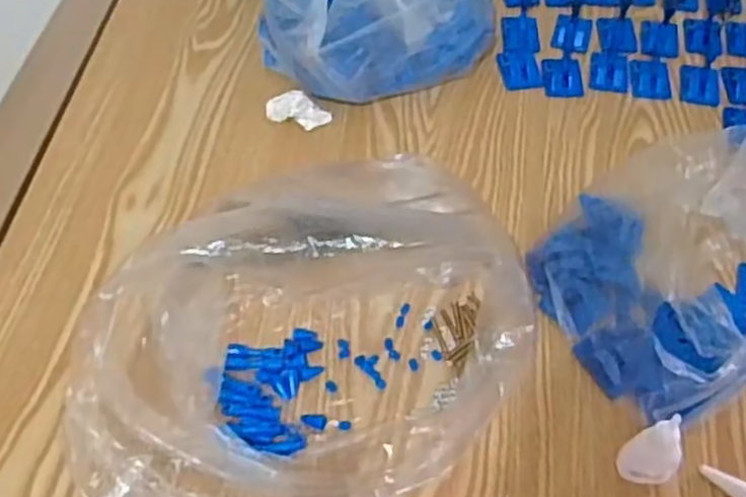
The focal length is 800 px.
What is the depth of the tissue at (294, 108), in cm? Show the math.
Opposite edges: (267, 101), (332, 119)
Physical size ≈ 5.5 cm
Apparent size = √((332 - 267)² + (119 - 101)²) = 67 px
Depth = focal length × physical size / apparent size = 800 × 5.5 / 67 = 65.7 cm
